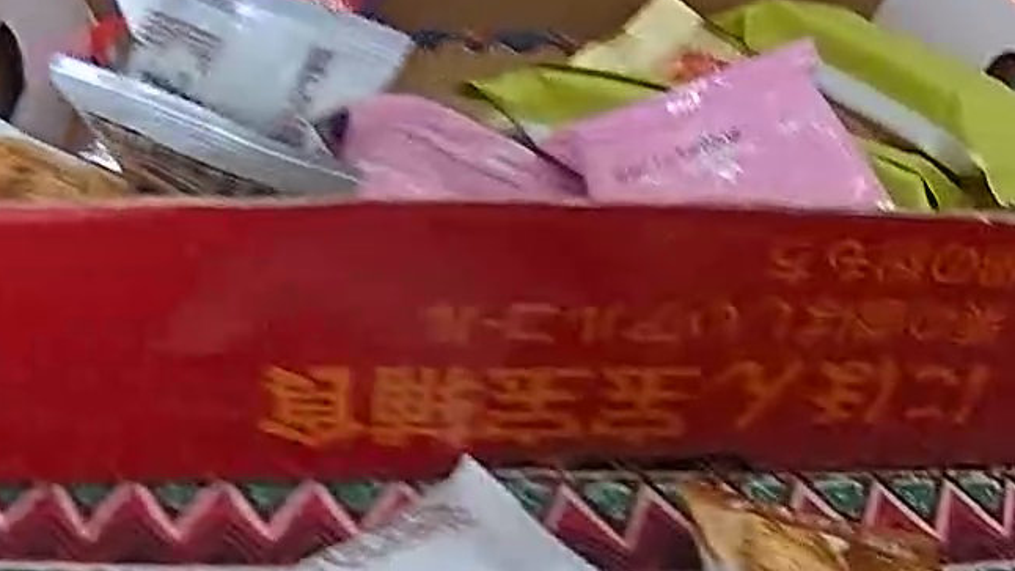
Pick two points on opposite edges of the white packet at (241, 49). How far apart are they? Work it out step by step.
Actual span ≈ 5.7 cm
Opposite edges: (118, 4), (367, 96)
Span in pixels = sqrt((367 - 118)^2 + (96 - 4)^2) = 265 px
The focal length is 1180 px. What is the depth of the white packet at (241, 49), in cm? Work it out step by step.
Distance from the camera = focal length * actual span / span in pixels = 1180 * 5.7 / 265 = 25.4 cm
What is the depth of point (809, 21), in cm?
33.0
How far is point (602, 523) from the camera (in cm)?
23.5
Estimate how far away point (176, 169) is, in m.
0.230
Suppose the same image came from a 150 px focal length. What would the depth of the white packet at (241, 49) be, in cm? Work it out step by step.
Distance from the camera = focal length * actual span / span in pixels = 150 * 5.7 / 265 = 3.2 cm
